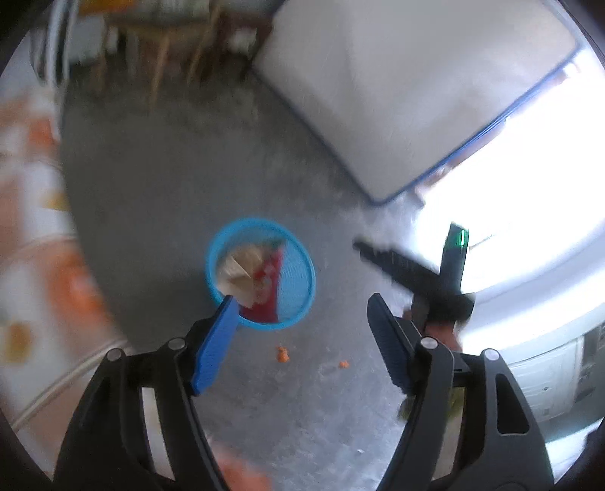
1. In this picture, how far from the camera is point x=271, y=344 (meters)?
~0.65 m
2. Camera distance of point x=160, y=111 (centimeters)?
~78 cm
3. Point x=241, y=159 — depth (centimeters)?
~91 cm
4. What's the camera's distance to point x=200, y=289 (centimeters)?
~61 cm
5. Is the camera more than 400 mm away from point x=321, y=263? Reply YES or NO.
YES
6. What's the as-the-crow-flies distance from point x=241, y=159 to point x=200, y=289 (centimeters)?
~57 cm
